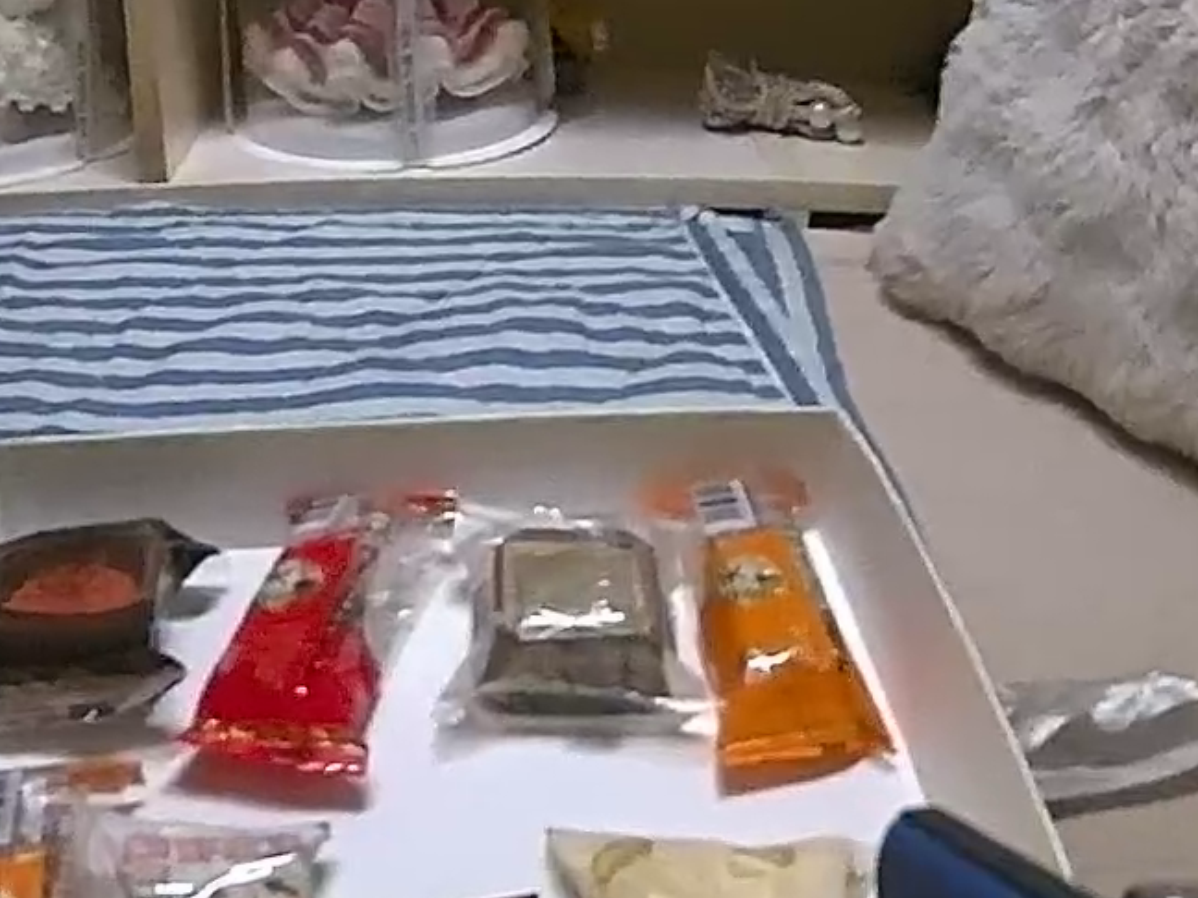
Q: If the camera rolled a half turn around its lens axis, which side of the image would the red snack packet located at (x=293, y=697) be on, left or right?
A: Right
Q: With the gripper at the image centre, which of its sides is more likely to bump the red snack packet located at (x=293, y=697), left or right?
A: Left
